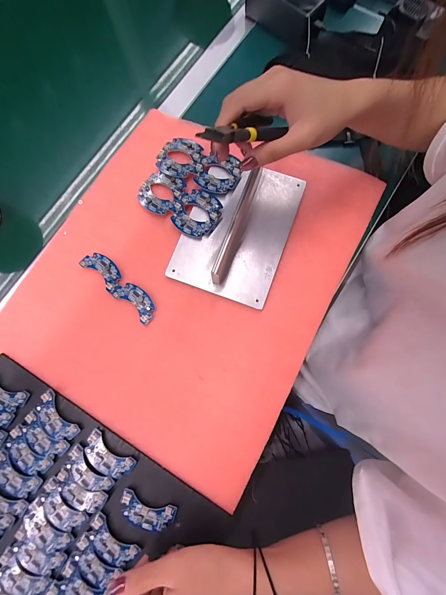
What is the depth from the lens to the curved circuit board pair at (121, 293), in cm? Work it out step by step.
Edges: (85, 256), (153, 319)
Actual size across the line of sight ~ 12.7 cm
Apparent size = sqrt((153 - 85)**2 + (319 - 256)**2) = 93 px
Focal length ~ 260 px
Depth = focal length * actual size / apparent size = 260 * 12.7 / 93 = 35.5 cm
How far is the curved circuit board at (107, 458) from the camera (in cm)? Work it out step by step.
Edges: (88, 437), (130, 472)
Actual size across the line of sight ~ 6.5 cm
Apparent size = sqrt((130 - 88)**2 + (472 - 437)**2) = 55 px
Depth = focal length * actual size / apparent size = 260 * 6.5 / 55 = 30.7 cm
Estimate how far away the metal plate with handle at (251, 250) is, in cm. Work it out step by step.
Edges: (266, 168), (221, 296)
Actual size across the line of sight ~ 19.1 cm
Apparent size = sqrt((266 - 221)**2 + (296 - 168)**2) = 136 px
Depth = focal length * actual size / apparent size = 260 * 19.1 / 136 = 36.5 cm
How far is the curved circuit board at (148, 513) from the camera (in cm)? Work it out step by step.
Edges: (120, 501), (173, 522)
Actual size across the line of sight ~ 6.7 cm
Apparent size = sqrt((173 - 120)**2 + (522 - 501)**2) = 57 px
Depth = focal length * actual size / apparent size = 260 * 6.7 / 57 = 30.6 cm
